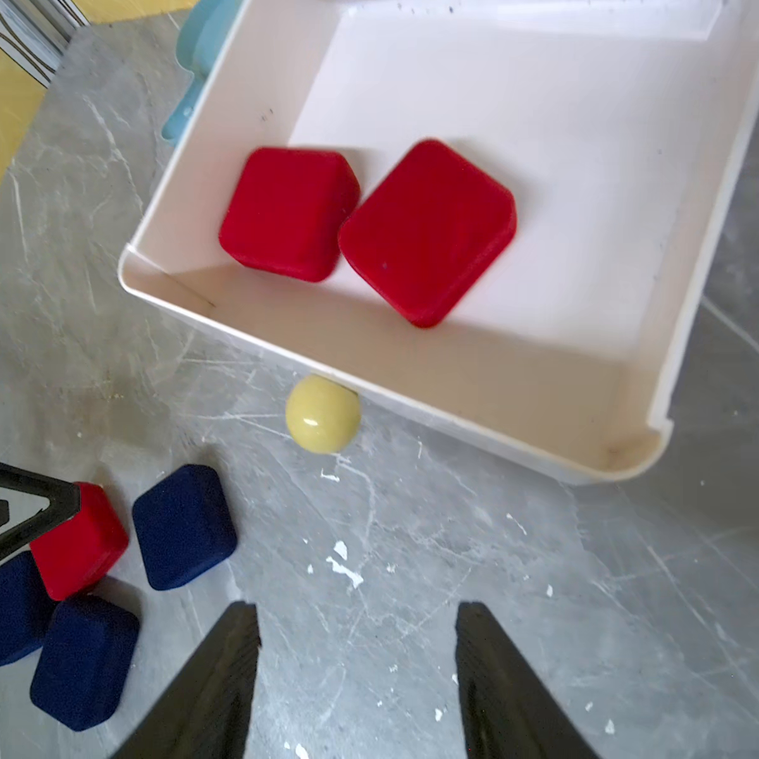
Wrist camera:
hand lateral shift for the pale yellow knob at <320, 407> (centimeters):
left 1
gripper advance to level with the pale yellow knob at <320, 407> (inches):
3
